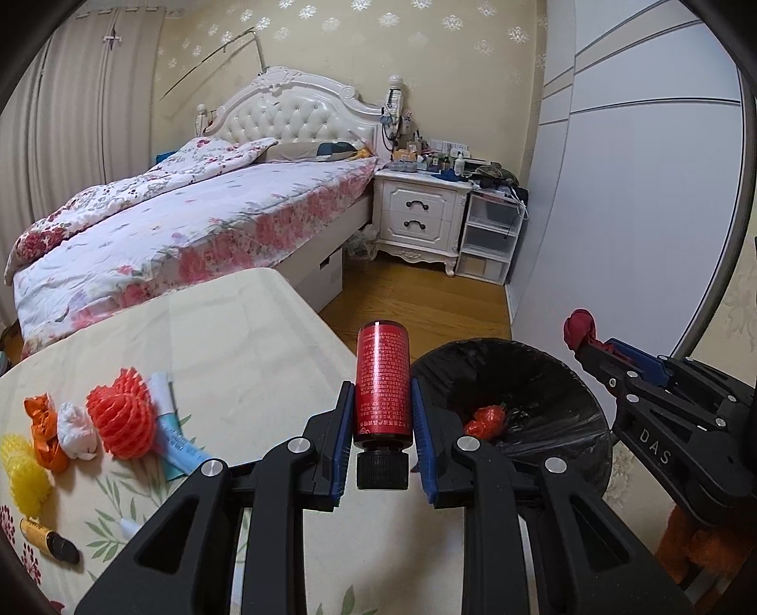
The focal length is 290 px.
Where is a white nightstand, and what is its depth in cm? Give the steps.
Location: (419, 210)
Opposite edges: (372, 210), (460, 229)
Span in pixels = sqrt((460 - 372)^2 + (229 - 210)^2) = 90 px
True span ≈ 50.7 cm
Distance from the camera = focal length * true span / span in pixels = 290 * 50.7 / 90 = 163.4 cm
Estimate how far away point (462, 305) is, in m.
1.465
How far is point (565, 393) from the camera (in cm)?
32.7
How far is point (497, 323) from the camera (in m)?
1.364
